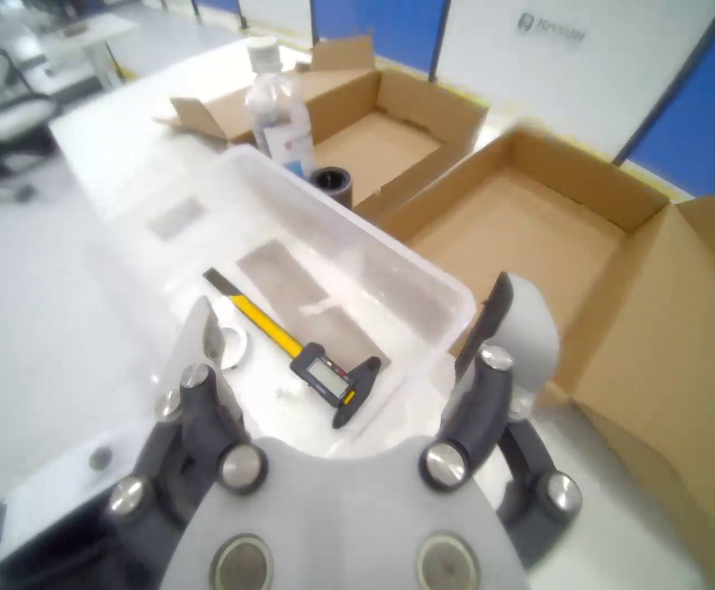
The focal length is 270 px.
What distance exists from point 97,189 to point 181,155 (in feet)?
0.476

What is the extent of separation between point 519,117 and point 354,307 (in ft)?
8.060

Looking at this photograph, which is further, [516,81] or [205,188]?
[516,81]

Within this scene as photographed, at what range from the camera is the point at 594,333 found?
0.223 meters

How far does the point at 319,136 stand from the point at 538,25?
212.2 cm

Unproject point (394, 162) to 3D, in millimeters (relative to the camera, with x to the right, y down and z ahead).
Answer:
(75, -197, 425)

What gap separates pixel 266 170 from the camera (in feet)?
0.955

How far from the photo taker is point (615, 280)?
0.878 ft

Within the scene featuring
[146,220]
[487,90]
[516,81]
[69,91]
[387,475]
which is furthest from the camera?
[69,91]

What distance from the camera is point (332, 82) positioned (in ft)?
1.500

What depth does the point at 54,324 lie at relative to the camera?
1.067m

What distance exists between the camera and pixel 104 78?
1917 mm

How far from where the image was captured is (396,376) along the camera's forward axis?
0.854 ft

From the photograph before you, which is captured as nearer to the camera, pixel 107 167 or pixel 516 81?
pixel 107 167

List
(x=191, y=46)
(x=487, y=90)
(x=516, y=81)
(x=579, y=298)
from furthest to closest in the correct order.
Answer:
(x=191, y=46) → (x=487, y=90) → (x=516, y=81) → (x=579, y=298)

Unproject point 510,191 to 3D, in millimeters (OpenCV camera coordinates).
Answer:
(241, -139, 384)

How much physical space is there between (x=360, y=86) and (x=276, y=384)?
0.499 meters

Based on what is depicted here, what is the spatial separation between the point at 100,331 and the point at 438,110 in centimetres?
138.6

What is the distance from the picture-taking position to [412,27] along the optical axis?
2043 millimetres

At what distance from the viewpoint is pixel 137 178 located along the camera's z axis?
0.432m

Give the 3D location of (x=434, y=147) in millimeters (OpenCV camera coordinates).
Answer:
(145, -230, 440)

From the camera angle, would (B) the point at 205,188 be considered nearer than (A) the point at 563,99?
Yes

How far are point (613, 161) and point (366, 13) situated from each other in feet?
7.621
